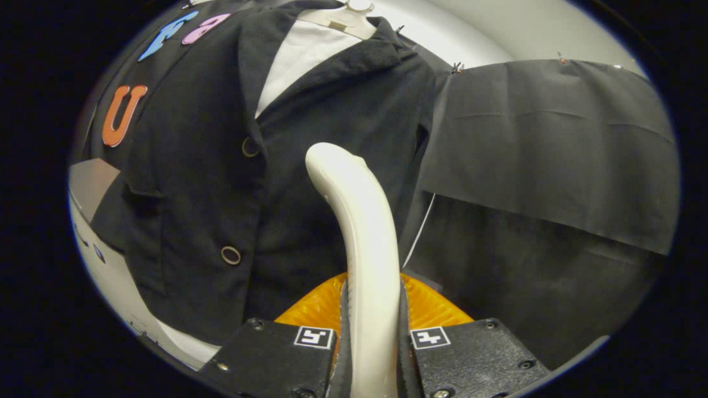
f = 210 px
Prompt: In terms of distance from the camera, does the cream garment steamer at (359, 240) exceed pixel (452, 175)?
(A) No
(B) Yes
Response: A

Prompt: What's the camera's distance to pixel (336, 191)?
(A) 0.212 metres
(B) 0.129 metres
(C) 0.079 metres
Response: B

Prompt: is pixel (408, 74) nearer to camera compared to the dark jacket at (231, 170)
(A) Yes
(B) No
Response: B

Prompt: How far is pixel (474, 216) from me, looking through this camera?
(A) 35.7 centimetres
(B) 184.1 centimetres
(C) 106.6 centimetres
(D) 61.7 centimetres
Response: D

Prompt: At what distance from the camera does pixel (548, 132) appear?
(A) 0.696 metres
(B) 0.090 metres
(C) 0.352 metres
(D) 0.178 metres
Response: C

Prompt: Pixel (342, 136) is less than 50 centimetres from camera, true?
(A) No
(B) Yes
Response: B

